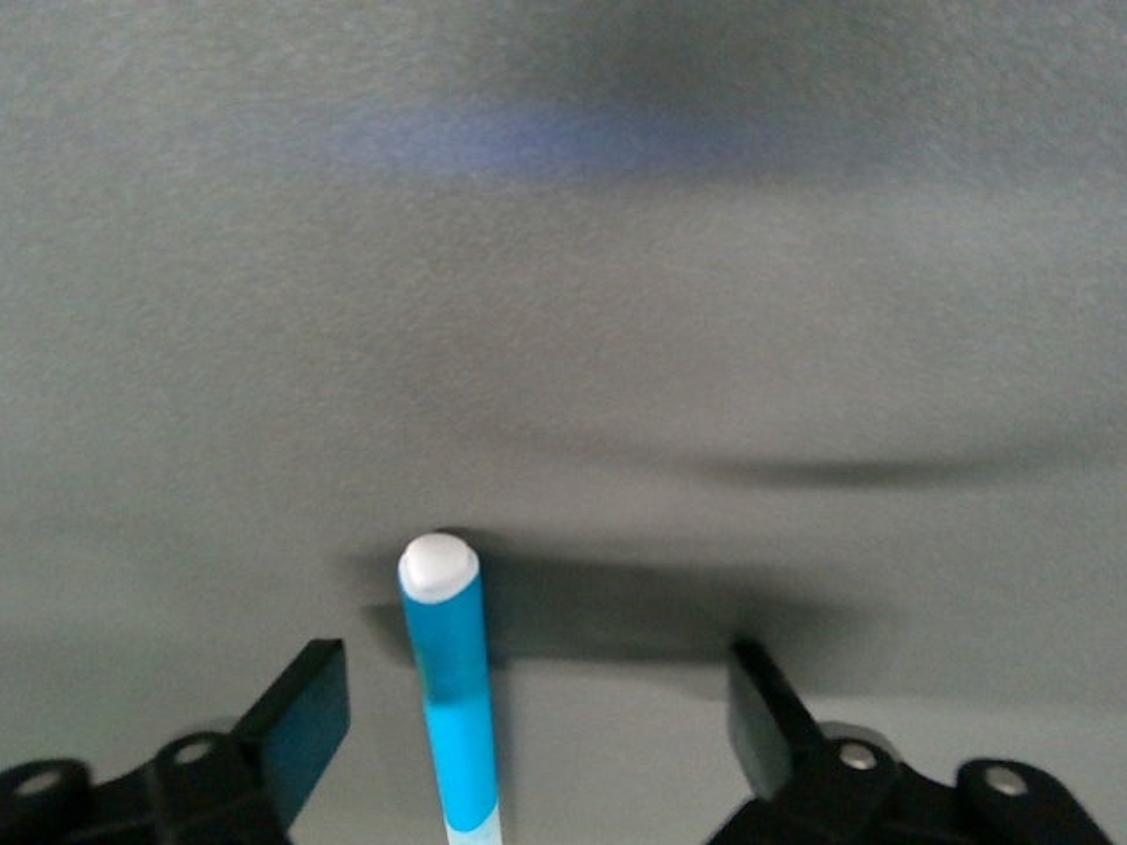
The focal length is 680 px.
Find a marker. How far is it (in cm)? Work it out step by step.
Pixel: (446, 687)
Edge pixels: (423, 692), (490, 687)
Span in the image = sqrt((490 - 423)**2 + (692 - 687)**2) = 67 px
Actual span ~ 1.4 cm
Distance = focal length * actual span / span in the image = 680 * 1.4 / 67 = 14.2 cm
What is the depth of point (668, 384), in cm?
10.4
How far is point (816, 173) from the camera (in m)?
0.084
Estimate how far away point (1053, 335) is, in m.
0.091
